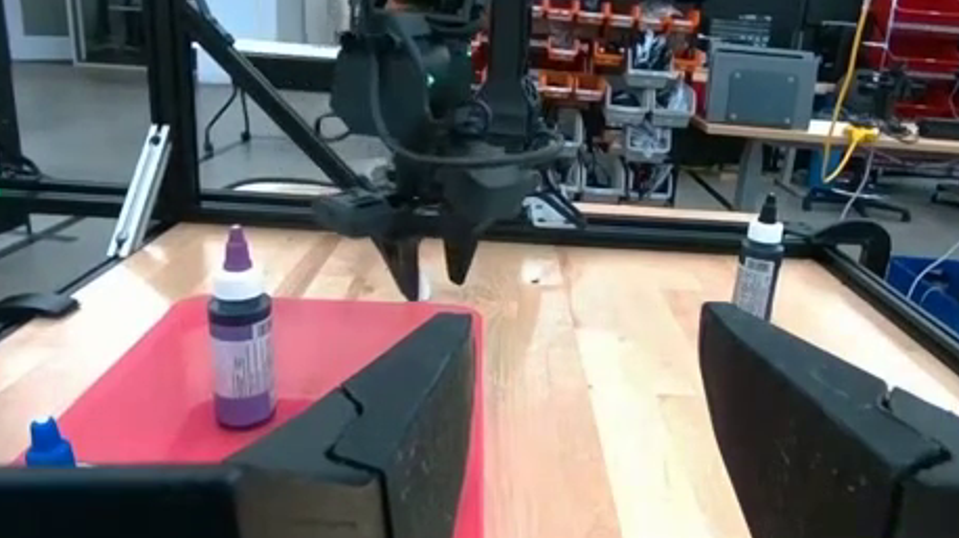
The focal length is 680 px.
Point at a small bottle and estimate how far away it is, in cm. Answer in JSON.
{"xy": [239, 304], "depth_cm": 37.9}
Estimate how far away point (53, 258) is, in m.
2.318
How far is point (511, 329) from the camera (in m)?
0.560
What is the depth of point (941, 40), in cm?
317.7
